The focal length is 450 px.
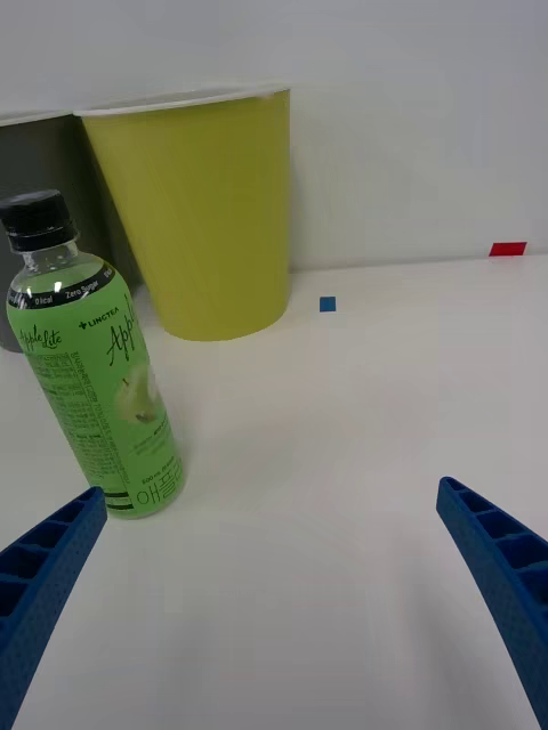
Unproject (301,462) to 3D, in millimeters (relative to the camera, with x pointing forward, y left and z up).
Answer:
(331, -24, -69)

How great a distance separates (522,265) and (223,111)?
433mm

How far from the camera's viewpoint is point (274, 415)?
14.86 inches

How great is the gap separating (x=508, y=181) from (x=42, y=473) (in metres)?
0.602

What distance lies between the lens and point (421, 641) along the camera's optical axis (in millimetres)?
223

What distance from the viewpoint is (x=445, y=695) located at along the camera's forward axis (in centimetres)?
20.3

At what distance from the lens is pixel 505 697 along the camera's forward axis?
0.656ft

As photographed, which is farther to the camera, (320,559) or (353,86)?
(353,86)

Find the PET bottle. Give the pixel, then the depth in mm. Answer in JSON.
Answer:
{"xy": [93, 375], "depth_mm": 235}

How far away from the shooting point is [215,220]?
1.346 ft

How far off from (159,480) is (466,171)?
510 millimetres

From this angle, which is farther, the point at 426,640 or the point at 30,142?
the point at 30,142

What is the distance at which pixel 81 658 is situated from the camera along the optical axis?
232 mm

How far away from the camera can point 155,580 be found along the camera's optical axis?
0.264m

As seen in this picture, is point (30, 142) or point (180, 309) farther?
point (180, 309)

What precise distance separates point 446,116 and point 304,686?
1.855 feet

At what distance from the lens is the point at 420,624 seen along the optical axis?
0.752 ft

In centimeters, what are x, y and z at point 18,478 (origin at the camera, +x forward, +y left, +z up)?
(34.4, 19.4, -8.5)
